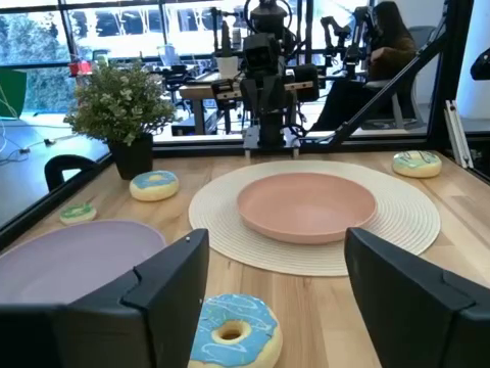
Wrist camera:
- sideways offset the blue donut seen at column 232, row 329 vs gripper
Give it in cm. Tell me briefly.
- Something like 2.4 centimetres to the left.
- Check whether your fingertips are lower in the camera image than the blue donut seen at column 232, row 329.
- No.
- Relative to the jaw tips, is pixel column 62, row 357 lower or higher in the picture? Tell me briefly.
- In the picture, pixel column 62, row 357 appears lower than the jaw tips.
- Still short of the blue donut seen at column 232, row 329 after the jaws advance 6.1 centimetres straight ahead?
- Yes.
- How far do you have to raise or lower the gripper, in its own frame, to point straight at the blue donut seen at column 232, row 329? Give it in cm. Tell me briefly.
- Move the gripper 14.1 centimetres down.
